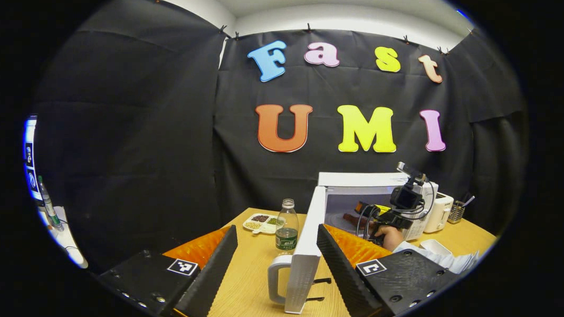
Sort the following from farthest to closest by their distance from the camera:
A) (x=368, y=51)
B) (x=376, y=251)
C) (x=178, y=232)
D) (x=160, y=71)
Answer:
(x=368, y=51)
(x=178, y=232)
(x=160, y=71)
(x=376, y=251)

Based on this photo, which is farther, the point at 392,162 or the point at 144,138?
the point at 392,162

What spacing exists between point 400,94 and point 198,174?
4.175 ft

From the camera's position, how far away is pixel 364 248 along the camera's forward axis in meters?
0.092

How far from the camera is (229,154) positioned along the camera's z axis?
91.9 cm

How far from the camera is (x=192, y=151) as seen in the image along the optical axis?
767 mm

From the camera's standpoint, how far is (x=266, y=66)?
2.978 feet

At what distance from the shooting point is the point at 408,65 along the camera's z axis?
0.726m

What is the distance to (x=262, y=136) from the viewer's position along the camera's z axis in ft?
2.954

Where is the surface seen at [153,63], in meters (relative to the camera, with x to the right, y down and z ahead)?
(-0.605, -0.502, 0.491)

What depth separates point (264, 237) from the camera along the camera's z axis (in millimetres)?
533

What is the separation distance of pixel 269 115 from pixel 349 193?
2.135ft

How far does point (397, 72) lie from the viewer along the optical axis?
30.06 inches

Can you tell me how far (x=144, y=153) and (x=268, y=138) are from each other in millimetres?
630

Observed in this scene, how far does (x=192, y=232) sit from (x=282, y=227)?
654 millimetres

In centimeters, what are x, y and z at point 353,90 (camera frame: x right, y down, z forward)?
(41.5, -44.2, 83.8)

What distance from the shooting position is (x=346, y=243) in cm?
10.4

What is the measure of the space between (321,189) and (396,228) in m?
0.225

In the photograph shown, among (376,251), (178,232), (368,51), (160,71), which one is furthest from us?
(368,51)

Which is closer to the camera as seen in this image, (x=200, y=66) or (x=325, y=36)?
(x=200, y=66)

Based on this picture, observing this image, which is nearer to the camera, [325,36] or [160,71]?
[160,71]

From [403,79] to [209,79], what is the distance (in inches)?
47.05

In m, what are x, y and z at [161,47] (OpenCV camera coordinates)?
(-0.602, -0.616, 0.488)
